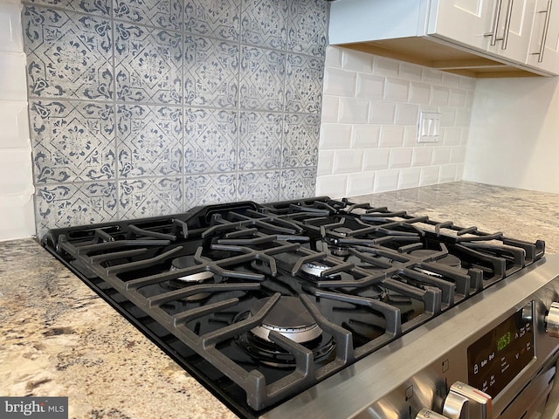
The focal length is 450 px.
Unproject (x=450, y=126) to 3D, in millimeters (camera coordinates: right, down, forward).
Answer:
(742, -362, 1934)

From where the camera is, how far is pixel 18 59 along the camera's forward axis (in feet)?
2.56

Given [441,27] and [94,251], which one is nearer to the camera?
[94,251]

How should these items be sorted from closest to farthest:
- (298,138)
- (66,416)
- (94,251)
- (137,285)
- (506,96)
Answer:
(66,416) < (137,285) < (94,251) < (298,138) < (506,96)

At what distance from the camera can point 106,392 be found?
15.9 inches

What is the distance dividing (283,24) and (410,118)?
2.36 feet

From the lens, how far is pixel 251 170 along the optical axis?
3.89 ft

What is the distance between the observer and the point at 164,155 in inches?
39.6

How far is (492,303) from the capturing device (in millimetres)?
684

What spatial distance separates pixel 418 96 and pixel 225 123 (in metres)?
0.92

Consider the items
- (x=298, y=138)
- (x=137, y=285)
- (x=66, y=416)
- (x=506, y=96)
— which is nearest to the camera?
(x=66, y=416)

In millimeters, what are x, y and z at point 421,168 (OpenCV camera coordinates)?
(582, -170, 1825)

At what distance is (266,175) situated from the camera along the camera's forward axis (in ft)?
4.02

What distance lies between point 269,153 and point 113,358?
0.83 metres

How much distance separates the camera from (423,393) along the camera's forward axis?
504mm

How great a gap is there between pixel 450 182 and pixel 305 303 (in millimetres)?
1657

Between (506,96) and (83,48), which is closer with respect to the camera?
(83,48)

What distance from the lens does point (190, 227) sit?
39.7 inches

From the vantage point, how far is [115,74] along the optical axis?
2.95 ft

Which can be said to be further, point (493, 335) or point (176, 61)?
point (176, 61)

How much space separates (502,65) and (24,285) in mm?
1560

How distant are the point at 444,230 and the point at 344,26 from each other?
0.63m

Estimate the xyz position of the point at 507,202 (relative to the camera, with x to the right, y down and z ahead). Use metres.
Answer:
(0.82, -0.02, 1.59)
